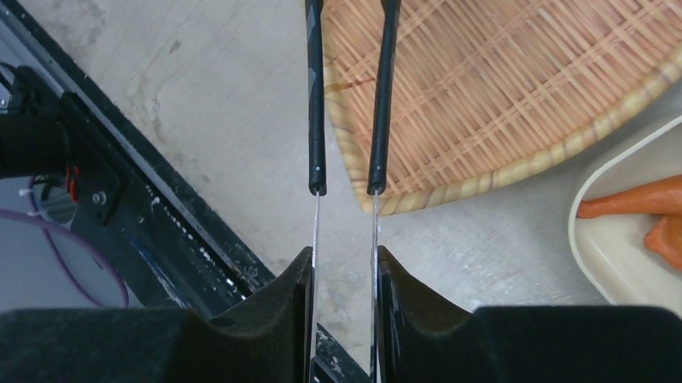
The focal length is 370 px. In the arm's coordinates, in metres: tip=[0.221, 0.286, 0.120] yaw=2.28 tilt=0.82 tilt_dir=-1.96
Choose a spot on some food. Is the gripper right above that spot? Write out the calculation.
Food: at (671, 197)
Where the gripper would land: (419, 214)
Error right in the picture: about 0.123 m
Error up in the picture: about 0.021 m
Picture right, in the arm's axes = (cos(yaw), sin(yaw)) = (cos(2.28), sin(2.28)) = (-0.651, 0.759)
Picture up, in the arm's axes = (-sin(yaw), cos(yaw)) = (-0.759, -0.651)
Move = error right * picture right + error up * picture up = 0.123 * (-0.651, 0.759) + 0.021 * (-0.759, -0.651) = (-0.096, 0.080) m
Target = tip + move = (0.221, 0.286) + (-0.096, 0.080) = (0.125, 0.366) m
Length of the move = sqrt((-0.096)^2 + 0.080^2) = 0.125 m
Lined up (within 0.02 m)? 0.125 >= 0.02, so no
